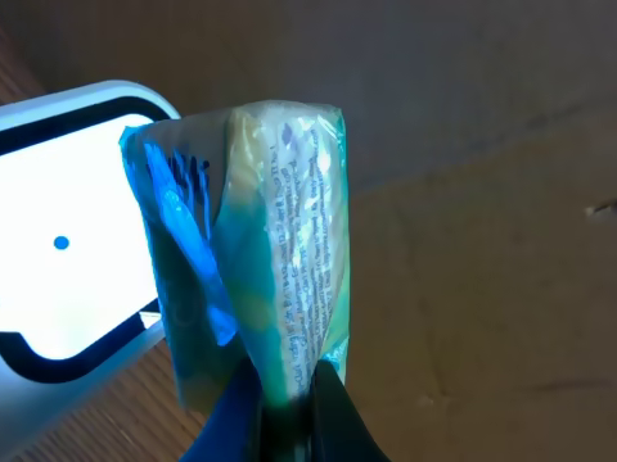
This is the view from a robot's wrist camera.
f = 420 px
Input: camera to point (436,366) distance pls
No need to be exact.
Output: Somewhere near 24 cm.
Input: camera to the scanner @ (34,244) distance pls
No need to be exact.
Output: Somewhere near 12 cm.
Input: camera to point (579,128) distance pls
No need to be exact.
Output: Somewhere near 16 cm.
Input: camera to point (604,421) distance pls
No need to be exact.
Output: Somewhere near 22 cm.
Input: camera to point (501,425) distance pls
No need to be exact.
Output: Somewhere near 25 cm.
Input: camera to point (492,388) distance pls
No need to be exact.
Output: Somewhere near 23 cm.
